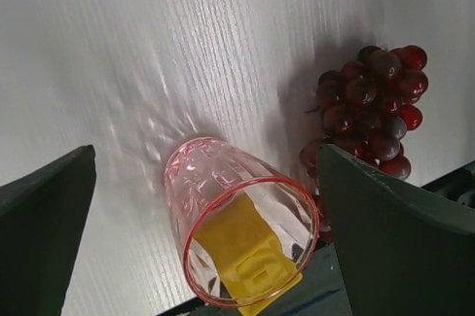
Query: For a person facing the camera, which one is on their left, the grapes at x=372, y=107 or the pink cup?
Result: the grapes
Query: Which side of the frame, left or right, would you cut away to lose the pink cup while keeping the grapes at x=372, y=107?
Result: left
